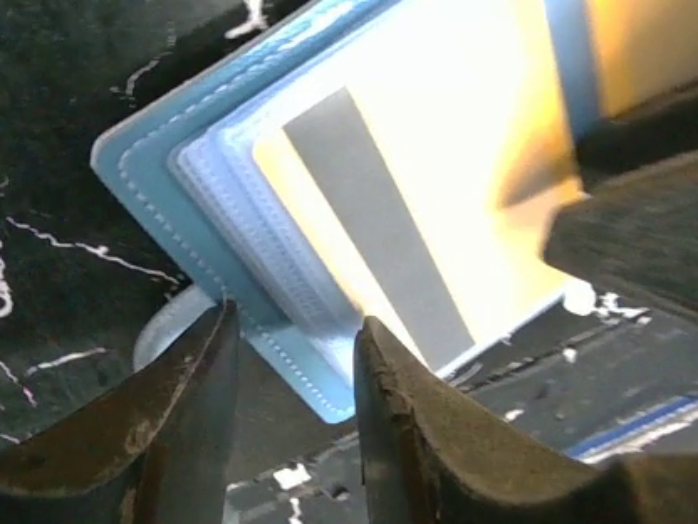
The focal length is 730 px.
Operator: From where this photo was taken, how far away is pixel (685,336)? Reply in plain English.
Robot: From where the picture was taken, pixel (685,336) is about 253 millimetres away.
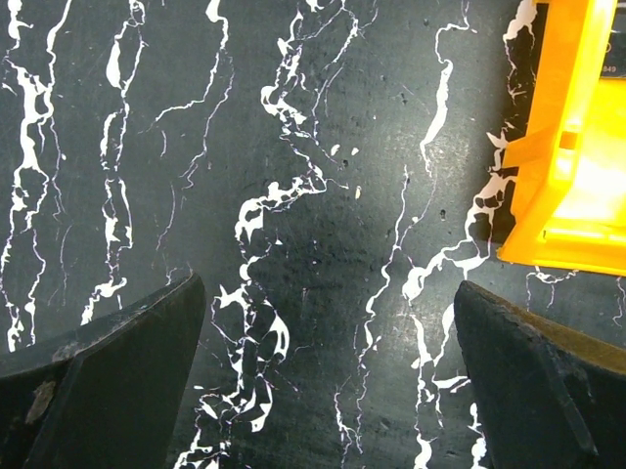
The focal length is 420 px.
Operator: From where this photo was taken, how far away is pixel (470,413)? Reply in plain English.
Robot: From where the picture was taken, pixel (470,413) is about 251 millimetres away.
